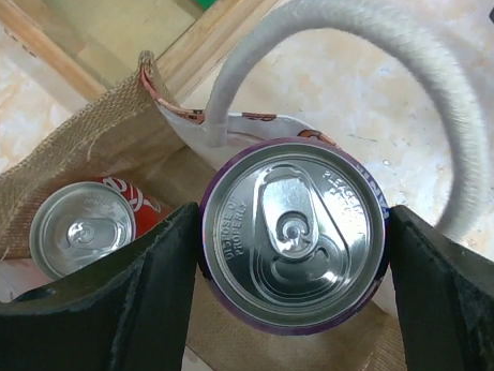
The red can at pixel column 93, row 216 appears at a camera distance of 216 mm.
Measured in 3D, the distance from the red can at pixel column 93, row 216 to the purple can at pixel column 296, row 212 is 138 mm.
Relative to the camera, the purple can at pixel column 296, row 212 sits at a depth of 126 mm.
